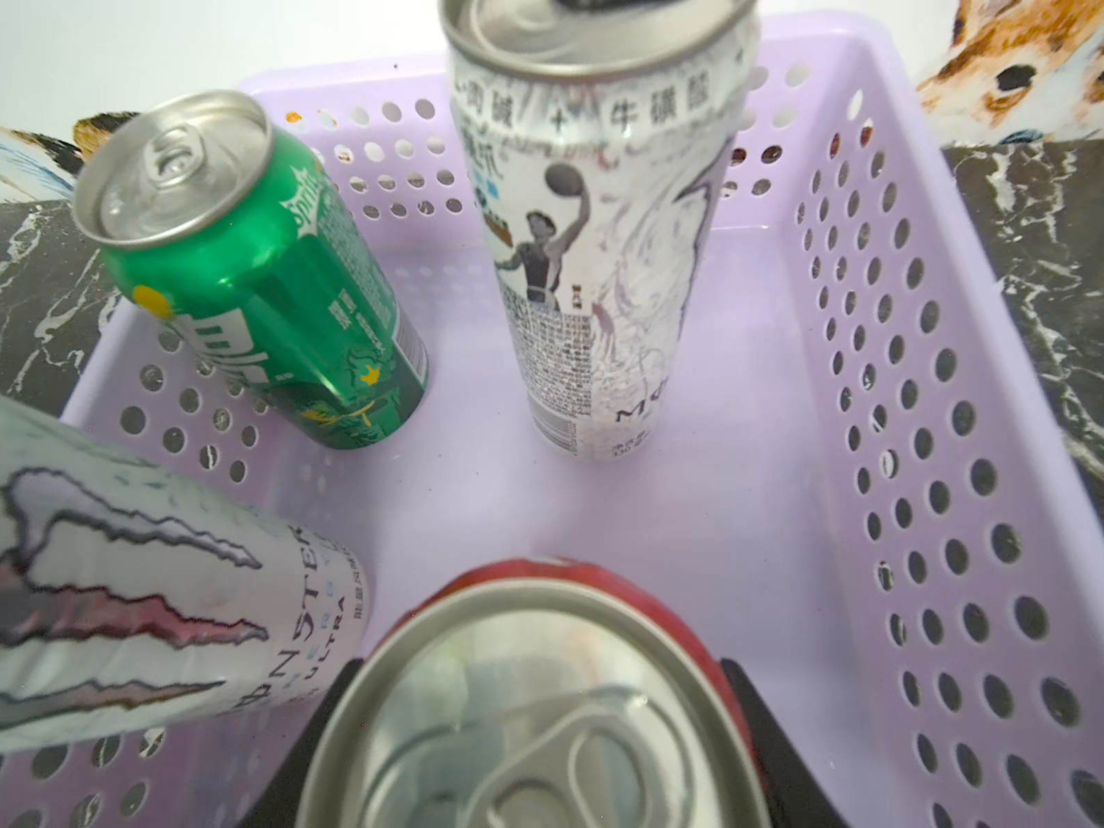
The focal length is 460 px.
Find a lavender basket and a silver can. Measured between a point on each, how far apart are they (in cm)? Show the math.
Lavender basket: pixel (846, 507), depth ≈ 16.6 cm
Silver can: pixel (543, 702), depth ≈ 6.5 cm
Gap across the image ≈ 11.0 cm
Depth gap = 16.6 − 6.5 = 10.1 cm
Distance = √(gap across the image² + depth gap²) = √(11.0² + 10.1²) = 14.9 cm
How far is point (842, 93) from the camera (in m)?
0.17
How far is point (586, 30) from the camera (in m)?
0.08
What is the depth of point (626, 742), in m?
0.06
